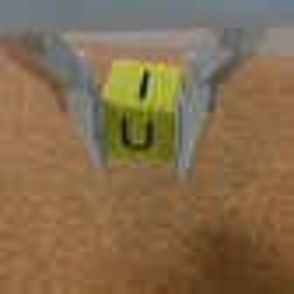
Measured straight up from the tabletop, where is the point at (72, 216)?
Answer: about 0.0 centimeters
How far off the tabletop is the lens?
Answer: about 25.4 centimeters
